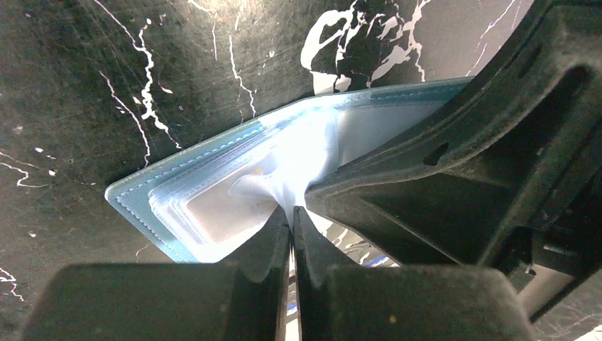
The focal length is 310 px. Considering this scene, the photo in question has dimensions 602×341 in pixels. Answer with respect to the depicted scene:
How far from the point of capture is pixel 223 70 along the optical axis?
91 millimetres

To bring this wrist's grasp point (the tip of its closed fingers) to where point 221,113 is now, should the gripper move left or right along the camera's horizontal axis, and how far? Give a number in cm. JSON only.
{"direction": "left", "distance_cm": 2.2}

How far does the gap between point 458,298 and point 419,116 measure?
3.88 inches

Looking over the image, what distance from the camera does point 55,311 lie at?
1.17 inches

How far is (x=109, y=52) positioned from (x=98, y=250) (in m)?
0.084

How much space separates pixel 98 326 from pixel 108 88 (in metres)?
0.069

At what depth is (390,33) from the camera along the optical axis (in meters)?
0.113

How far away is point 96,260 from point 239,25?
110 mm

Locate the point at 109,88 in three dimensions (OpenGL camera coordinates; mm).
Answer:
(-49, 22, -79)

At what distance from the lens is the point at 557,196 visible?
0.232 feet

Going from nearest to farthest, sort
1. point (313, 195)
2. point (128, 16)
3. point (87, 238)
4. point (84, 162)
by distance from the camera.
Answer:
point (128, 16)
point (84, 162)
point (87, 238)
point (313, 195)

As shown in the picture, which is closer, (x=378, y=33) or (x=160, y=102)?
(x=160, y=102)

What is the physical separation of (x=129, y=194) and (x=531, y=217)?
11.9 centimetres

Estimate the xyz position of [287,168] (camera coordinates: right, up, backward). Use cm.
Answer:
(-0.3, 0.2, -12.5)

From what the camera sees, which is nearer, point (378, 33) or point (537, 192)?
point (537, 192)

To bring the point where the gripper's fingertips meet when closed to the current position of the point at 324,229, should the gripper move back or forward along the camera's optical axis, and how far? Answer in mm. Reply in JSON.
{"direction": "forward", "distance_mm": 70}

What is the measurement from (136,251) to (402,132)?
12.3 cm

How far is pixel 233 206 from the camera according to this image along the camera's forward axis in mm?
124

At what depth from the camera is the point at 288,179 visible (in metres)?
0.131

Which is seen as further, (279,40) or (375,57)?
(375,57)

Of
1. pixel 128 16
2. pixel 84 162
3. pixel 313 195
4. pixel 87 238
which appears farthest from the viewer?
pixel 313 195

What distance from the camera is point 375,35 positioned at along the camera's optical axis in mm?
110

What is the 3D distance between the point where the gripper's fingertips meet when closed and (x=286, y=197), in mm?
13

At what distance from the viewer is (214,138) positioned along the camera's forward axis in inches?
4.21

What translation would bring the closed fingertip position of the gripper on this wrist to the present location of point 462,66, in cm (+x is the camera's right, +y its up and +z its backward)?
(8.6, 7.1, -0.2)

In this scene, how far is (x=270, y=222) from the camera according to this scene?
0.375ft

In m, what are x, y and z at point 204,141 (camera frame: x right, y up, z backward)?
(-0.031, 0.011, -0.107)
